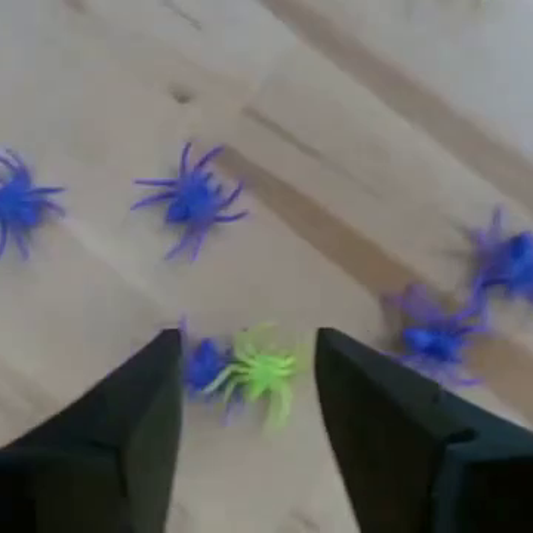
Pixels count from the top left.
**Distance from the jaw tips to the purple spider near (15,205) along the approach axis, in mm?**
Approx. 53 millimetres.

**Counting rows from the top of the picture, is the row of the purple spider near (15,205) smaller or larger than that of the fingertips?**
Smaller.

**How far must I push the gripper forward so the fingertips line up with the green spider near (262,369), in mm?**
Approx. 29 millimetres.

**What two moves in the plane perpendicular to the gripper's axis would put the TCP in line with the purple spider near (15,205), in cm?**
7.2 centimetres left and 2.1 centimetres up.

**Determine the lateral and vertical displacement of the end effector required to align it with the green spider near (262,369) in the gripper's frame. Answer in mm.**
5 millimetres right and 24 millimetres down.

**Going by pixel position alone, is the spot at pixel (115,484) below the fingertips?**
Yes.

